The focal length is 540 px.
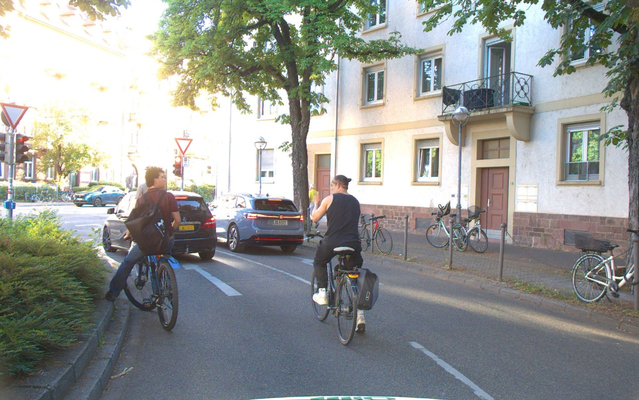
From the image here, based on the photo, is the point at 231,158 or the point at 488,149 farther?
the point at 231,158

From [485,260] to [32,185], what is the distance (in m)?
41.8

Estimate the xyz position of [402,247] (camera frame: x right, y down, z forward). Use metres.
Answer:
(2.26, 1.39, 15.64)

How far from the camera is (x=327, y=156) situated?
26.2m

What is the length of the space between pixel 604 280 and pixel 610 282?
0.09 metres

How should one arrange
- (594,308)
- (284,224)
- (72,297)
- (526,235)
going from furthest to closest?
(526,235)
(284,224)
(594,308)
(72,297)

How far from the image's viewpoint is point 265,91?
21.9m

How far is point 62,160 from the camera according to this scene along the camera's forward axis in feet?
155

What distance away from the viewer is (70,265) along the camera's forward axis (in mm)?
5707

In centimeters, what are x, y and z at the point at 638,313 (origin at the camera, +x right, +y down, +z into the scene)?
(420, 149, 720)

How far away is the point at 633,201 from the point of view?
9.27m

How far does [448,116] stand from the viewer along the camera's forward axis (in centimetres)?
1773

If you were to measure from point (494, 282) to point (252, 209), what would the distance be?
6.59 meters

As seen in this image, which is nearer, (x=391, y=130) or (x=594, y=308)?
(x=594, y=308)

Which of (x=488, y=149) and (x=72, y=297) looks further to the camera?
(x=488, y=149)

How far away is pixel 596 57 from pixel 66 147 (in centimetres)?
4593

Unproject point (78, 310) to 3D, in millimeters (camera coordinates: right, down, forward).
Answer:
(-2264, 998, 4934)

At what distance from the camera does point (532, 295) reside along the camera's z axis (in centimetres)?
866

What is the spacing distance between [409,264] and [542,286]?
11.9ft

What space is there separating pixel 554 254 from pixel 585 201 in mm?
1783

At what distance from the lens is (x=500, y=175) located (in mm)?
17428

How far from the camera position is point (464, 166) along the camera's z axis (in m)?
18.3

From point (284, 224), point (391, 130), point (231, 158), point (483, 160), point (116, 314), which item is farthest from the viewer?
point (231, 158)
